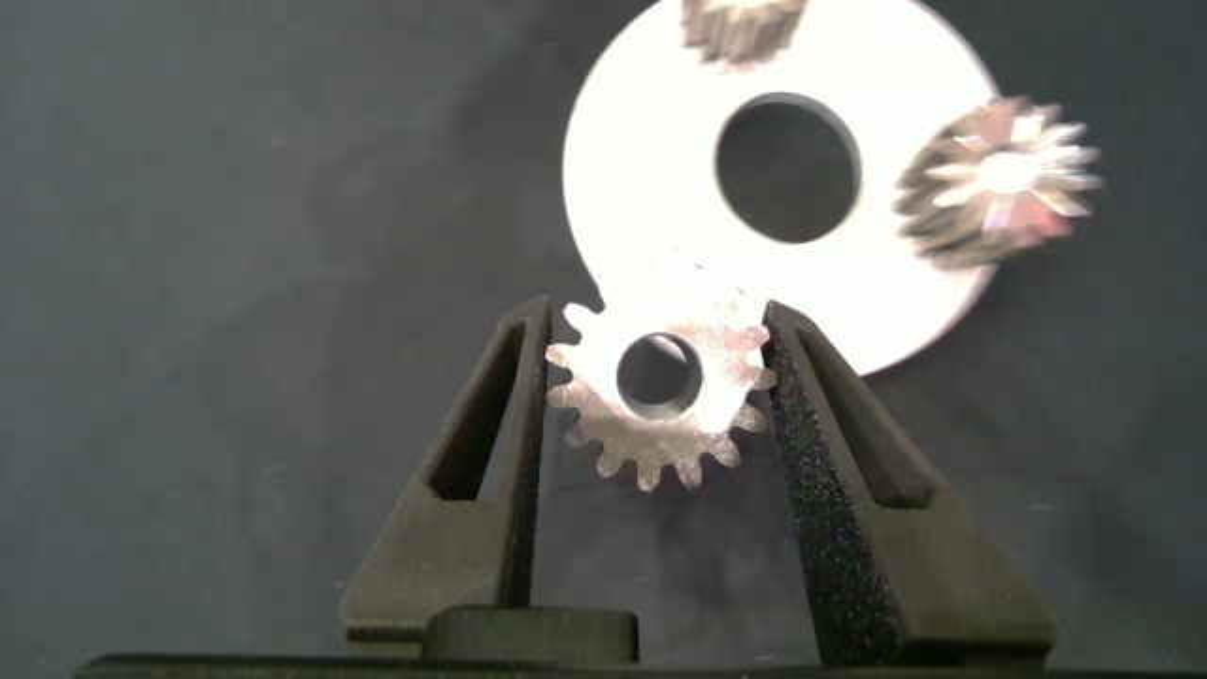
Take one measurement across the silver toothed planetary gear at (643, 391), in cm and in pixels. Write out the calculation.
Real size ≈ 4.0 cm
Edges: (567, 437), (754, 324)
Size in pixels = √((754 - 567)² + (437 - 324)²) = 218 px
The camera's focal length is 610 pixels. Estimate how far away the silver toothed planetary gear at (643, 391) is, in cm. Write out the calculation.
Depth = focal length · real size / size in pixels = 610 · 4.0 / 218 = 11.2 cm
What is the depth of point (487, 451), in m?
0.095
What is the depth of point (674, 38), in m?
0.205
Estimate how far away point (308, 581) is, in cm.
19.0
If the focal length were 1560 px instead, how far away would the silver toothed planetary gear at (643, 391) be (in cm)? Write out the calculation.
Depth = focal length · real size / size in pixels = 1560 · 4.0 / 218 = 28.6 cm
